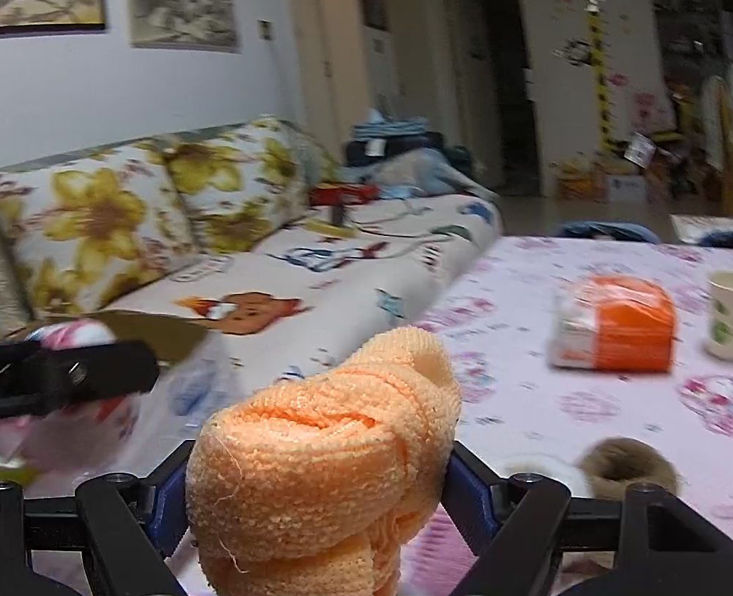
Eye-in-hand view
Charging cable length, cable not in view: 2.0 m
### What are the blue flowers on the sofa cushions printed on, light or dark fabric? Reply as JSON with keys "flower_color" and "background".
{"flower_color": "yellow, not blue", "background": "light"}

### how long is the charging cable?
The charging cable is 2.0 m long.

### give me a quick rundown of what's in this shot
A gripper holds a bunched-up peach-orange cloth in a living room, with a pink-patterned table on the right and a sofa with floral cushions on the left.

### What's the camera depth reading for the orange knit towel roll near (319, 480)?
About 8.7 cm

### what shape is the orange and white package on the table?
roughly a rectangular block

